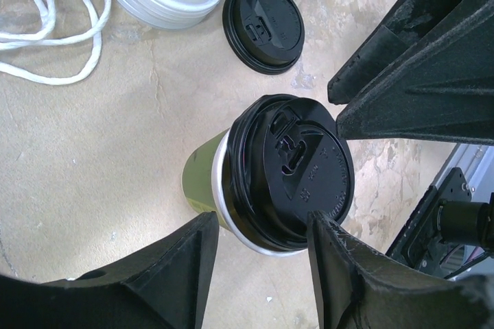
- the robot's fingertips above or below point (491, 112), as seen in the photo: below
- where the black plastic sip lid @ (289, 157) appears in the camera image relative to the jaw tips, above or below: above
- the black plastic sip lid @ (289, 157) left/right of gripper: right
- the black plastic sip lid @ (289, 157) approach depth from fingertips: 27 millimeters
